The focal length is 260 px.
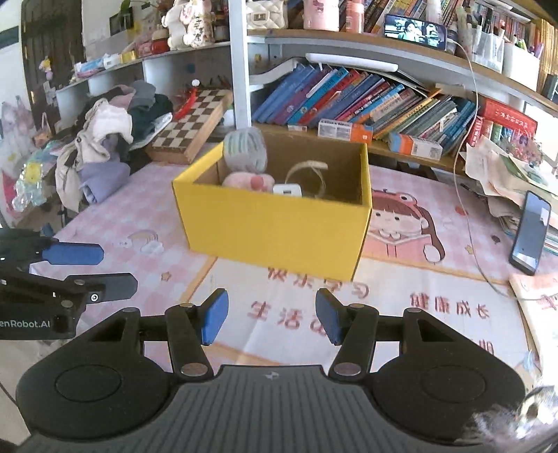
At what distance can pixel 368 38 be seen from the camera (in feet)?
1.470

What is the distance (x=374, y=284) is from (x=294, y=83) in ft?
1.891

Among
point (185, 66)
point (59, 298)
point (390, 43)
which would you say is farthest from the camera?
point (185, 66)

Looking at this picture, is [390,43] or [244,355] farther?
[390,43]

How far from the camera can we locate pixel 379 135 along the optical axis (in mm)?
620

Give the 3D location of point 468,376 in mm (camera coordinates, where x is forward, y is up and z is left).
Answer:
(41, -35, -47)

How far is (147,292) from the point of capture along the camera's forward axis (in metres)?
0.314

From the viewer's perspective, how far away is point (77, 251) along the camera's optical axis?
167 mm

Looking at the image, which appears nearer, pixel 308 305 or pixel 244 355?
pixel 244 355

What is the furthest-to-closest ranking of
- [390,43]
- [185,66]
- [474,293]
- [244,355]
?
[185,66]
[390,43]
[474,293]
[244,355]

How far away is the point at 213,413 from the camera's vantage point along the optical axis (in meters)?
0.040

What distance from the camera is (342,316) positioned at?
9.4 centimetres

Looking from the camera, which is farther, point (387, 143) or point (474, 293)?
point (387, 143)

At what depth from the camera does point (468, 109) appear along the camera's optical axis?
48.7 centimetres

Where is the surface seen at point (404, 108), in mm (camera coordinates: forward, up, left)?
(564, 325, -353)

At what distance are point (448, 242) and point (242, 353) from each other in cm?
37.8

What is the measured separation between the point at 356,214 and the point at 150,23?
3.751 ft

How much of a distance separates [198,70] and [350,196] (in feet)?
2.774

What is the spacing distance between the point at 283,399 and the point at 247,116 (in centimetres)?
70.5

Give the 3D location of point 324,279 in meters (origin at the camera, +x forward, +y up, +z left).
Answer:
(0.330, -0.062, -0.071)

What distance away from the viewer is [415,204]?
467mm

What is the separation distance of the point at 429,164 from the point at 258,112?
0.506m

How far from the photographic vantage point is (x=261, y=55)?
700mm
